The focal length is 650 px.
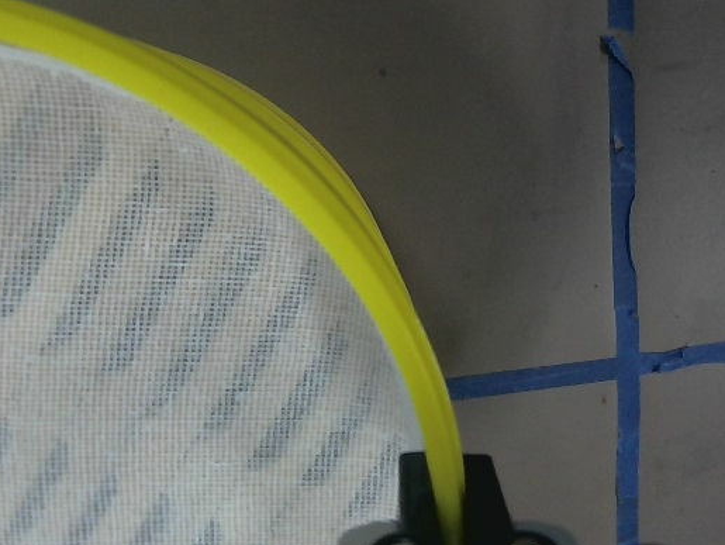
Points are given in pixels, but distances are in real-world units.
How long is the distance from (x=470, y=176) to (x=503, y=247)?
0.101 feet

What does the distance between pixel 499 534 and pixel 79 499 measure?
10.6cm

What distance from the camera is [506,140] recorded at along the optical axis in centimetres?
24.4

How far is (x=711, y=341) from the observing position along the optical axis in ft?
0.881

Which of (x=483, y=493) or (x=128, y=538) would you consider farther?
(x=128, y=538)

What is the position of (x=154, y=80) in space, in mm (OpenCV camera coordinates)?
(-35, -33, 113)

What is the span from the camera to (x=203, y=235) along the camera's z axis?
0.150 metres

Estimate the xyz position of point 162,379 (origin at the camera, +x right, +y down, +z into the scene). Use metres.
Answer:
(-0.047, 0.025, 0.159)

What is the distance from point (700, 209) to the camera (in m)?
0.255

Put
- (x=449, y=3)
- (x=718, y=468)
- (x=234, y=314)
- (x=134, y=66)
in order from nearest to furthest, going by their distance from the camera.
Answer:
(x=134, y=66), (x=234, y=314), (x=449, y=3), (x=718, y=468)

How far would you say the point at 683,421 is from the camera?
0.908 ft

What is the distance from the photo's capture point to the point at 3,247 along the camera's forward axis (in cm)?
14.8

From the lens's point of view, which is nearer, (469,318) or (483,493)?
(483,493)

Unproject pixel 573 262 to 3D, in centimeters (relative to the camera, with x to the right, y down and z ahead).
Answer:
(8.4, -0.4, 25.7)

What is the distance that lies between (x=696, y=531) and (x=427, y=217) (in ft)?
0.627

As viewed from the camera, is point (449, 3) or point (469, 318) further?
point (469, 318)

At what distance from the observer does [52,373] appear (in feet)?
0.513

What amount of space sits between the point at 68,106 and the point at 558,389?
210mm

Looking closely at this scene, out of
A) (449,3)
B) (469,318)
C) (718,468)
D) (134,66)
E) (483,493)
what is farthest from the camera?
(718,468)

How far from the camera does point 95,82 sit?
137 millimetres

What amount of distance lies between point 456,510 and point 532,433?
0.147 metres

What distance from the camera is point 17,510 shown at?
16.6 centimetres

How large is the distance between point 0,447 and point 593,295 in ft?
0.682
